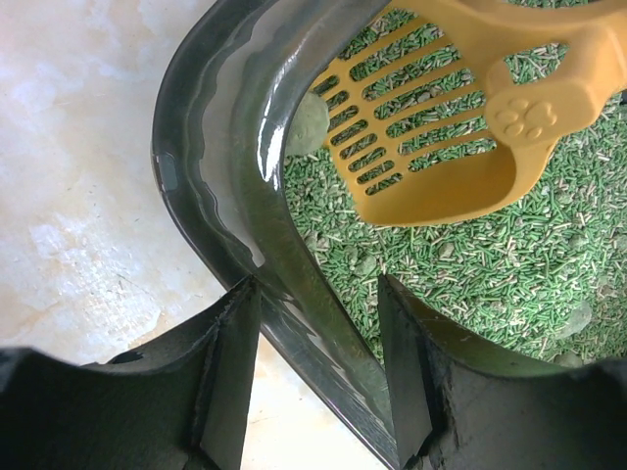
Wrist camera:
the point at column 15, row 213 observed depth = 181 millimetres
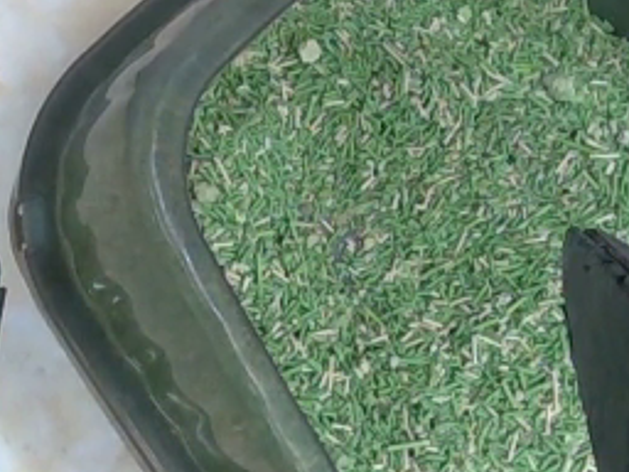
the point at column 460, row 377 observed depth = 330 millimetres
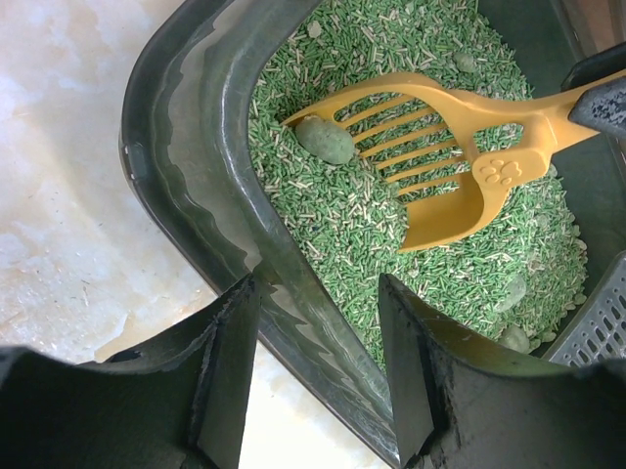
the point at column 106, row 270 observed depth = 205 millimetres
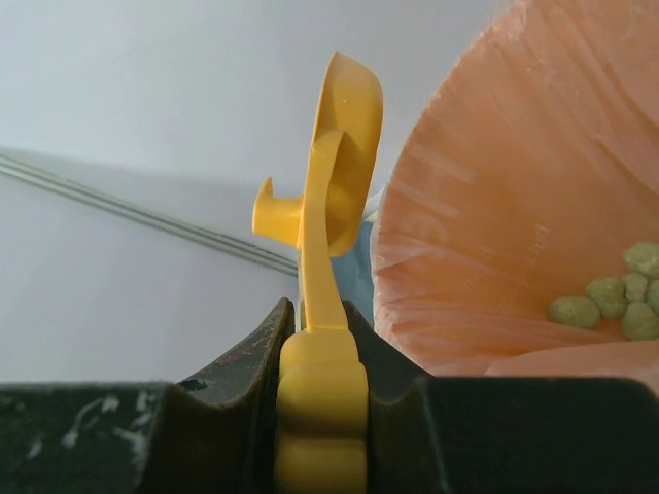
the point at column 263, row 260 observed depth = 1116 millimetres
